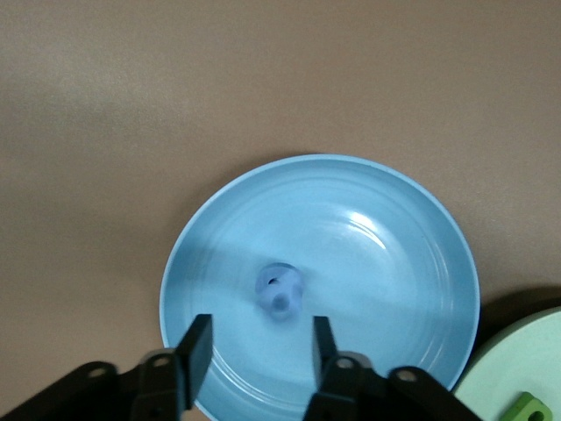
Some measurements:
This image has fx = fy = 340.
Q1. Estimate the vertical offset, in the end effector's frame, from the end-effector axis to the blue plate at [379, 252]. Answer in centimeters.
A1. up 3.2 cm

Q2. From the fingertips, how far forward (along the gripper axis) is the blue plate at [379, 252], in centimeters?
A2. about 6.3 cm

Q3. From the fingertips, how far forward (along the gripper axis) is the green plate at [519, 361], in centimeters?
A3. about 6.8 cm

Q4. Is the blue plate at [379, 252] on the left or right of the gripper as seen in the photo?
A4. right

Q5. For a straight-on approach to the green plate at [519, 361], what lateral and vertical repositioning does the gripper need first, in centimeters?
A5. right 17.6 cm, down 4.7 cm

